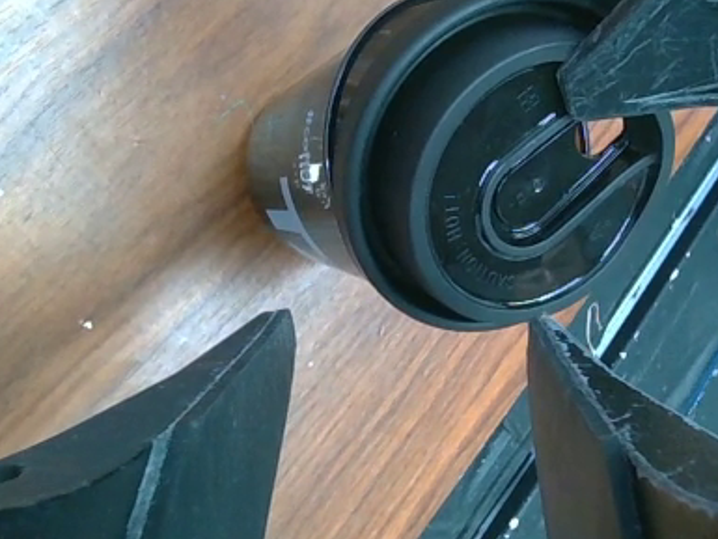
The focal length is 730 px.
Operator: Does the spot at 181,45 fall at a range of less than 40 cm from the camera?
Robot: yep
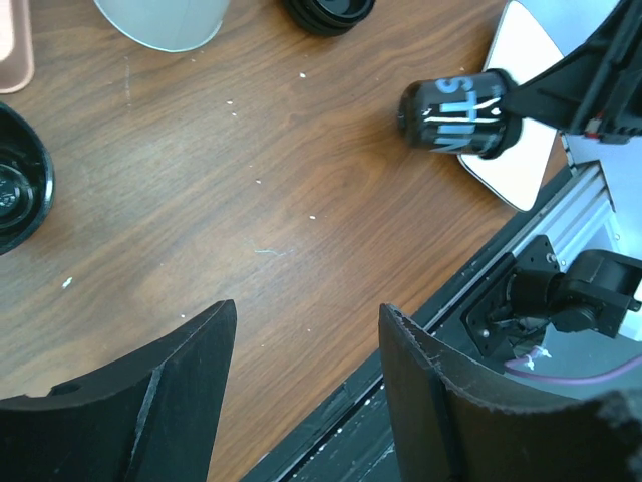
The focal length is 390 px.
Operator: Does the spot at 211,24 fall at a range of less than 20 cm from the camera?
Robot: nope
